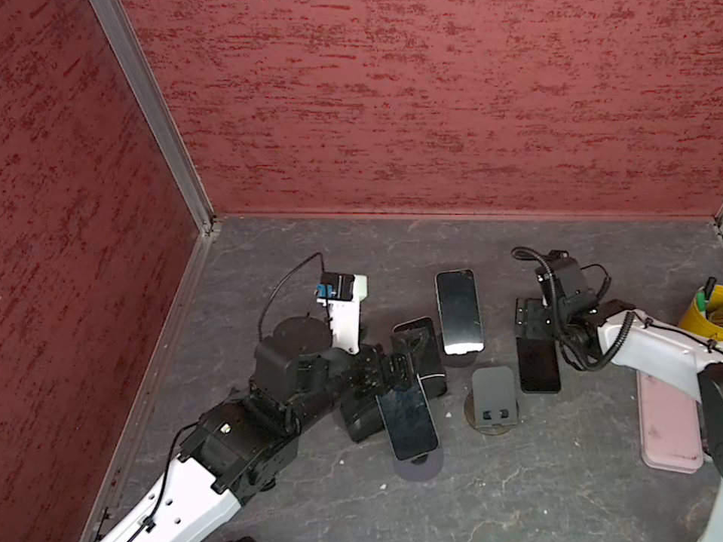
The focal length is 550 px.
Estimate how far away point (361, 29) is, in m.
0.921
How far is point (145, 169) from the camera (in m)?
1.030
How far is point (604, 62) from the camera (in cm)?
96.9
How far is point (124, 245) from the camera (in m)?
0.966
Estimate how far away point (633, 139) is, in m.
1.106
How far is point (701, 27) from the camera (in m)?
0.923
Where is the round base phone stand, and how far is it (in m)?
(423, 466), 0.879 m
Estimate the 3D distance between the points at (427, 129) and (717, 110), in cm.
56.3
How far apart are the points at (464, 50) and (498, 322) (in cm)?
50.3
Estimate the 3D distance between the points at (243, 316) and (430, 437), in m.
0.466
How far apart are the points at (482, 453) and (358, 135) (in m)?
0.643
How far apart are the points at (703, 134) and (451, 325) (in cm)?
64.5
